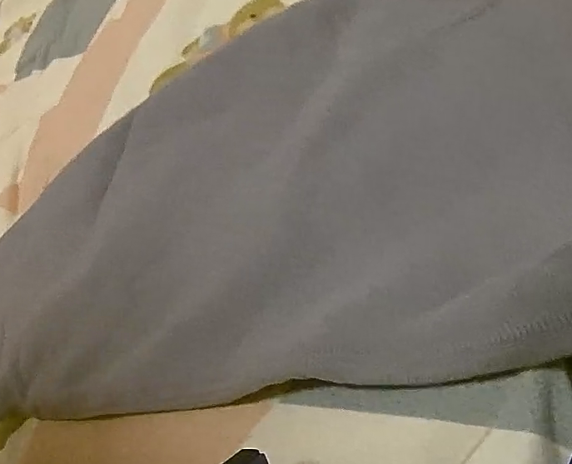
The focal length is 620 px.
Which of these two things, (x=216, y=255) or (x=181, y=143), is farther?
(x=181, y=143)

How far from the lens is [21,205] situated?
0.398 m

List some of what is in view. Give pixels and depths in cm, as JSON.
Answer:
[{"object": "grey garment", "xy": [461, 157], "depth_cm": 17.6}]

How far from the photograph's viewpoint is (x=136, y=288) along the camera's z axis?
0.251 m

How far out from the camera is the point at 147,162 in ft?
0.908

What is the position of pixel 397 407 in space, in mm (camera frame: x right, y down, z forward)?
(30, 48, 164)

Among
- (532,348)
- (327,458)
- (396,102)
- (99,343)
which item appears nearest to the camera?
(532,348)

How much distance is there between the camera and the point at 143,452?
0.223 metres

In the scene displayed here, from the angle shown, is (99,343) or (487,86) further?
(99,343)

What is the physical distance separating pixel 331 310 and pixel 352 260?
1.6 centimetres

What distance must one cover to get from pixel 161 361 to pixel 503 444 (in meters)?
0.133

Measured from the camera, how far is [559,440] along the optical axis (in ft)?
0.453

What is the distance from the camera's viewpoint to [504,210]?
0.160m

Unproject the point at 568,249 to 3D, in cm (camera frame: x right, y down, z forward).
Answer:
(6.8, 0.3, 14.0)

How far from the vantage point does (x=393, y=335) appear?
0.554 feet

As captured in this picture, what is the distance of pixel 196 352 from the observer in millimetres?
217

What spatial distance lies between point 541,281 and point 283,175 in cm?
10.5

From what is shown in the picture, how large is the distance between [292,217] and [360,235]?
3.0 centimetres
